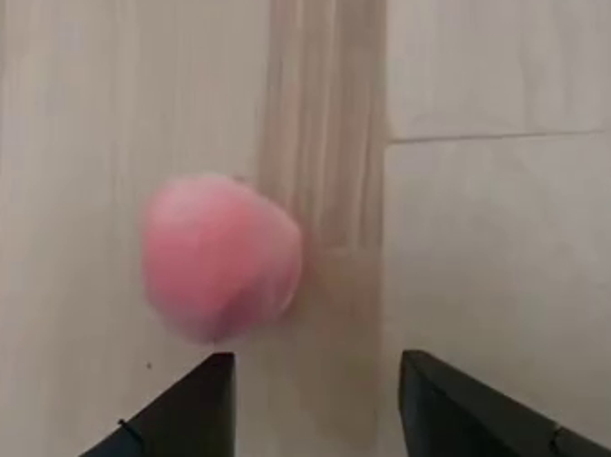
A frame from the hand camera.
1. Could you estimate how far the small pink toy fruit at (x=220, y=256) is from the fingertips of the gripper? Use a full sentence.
The straight-line distance between the gripper tips and the small pink toy fruit at (x=220, y=256) is 2.9 cm.
